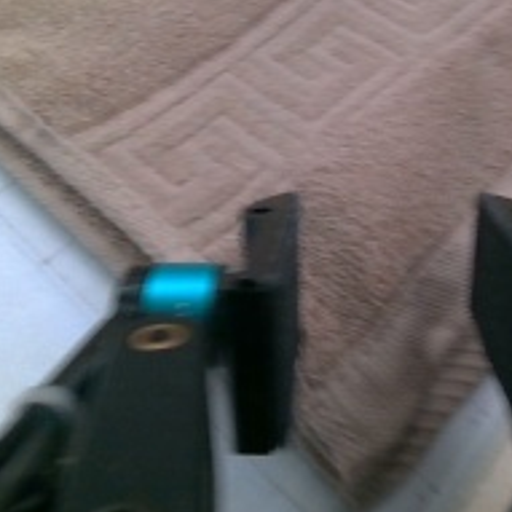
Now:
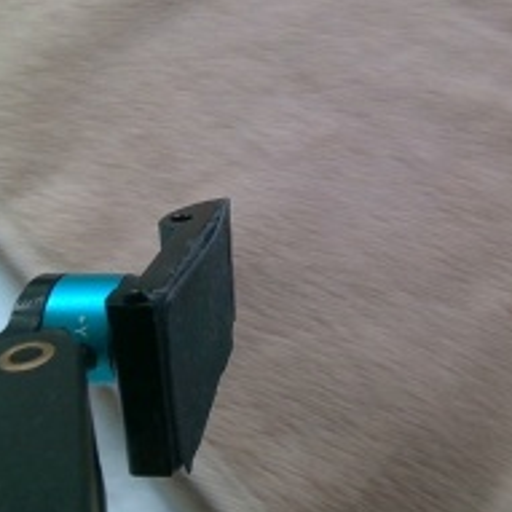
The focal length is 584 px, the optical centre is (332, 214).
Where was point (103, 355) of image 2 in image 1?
on the gripper
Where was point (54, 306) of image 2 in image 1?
on the gripper
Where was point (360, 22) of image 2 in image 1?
out of view
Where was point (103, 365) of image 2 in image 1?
on the gripper
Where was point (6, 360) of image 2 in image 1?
on the gripper
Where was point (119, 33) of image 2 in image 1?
out of view
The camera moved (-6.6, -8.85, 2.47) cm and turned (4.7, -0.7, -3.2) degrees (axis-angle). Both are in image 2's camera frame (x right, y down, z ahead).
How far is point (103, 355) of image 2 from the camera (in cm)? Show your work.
Match in image 1: it moves with the camera, so can't triangulate
Depth ≈ 7.5 cm
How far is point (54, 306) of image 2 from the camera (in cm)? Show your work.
Match in image 1: it moves with the camera, so can't triangulate
Depth ≈ 7.7 cm
